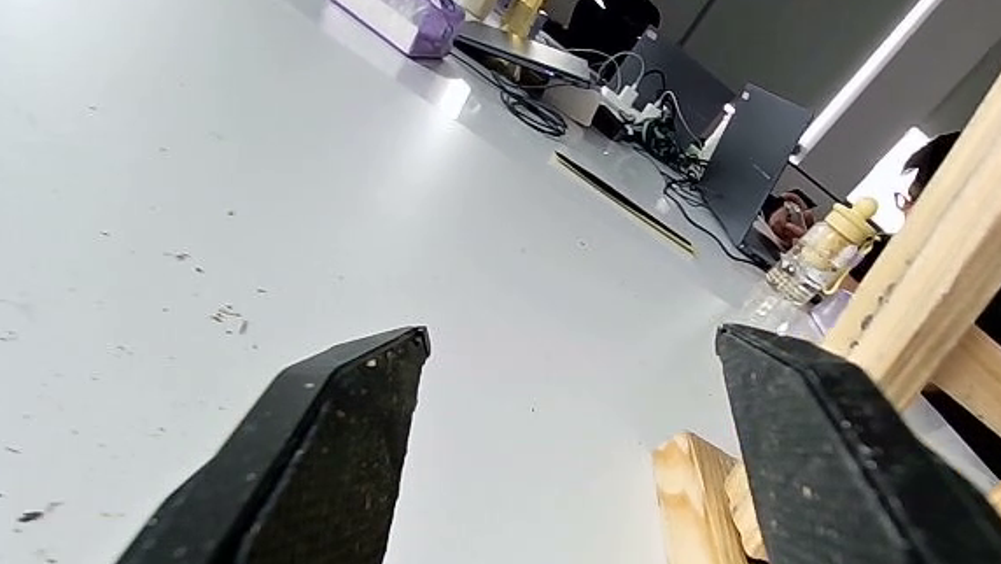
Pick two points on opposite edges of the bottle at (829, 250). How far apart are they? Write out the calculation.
True size ≈ 8.7 cm
Opposite edges: (809, 230), (850, 271)
Apparent size = √((850 − 809)² + (271 − 230)²) = 58 px
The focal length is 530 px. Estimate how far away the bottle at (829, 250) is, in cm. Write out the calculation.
Depth = focal length × true size ÷ apparent size = 530 × 8.7 ÷ 58 = 79.5 cm
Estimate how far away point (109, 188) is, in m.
0.187
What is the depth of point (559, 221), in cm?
45.9
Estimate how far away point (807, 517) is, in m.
0.067
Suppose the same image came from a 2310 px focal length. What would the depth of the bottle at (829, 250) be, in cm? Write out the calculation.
Depth = focal length × true size ÷ apparent size = 2310 × 8.7 ÷ 58 = 346.5 cm
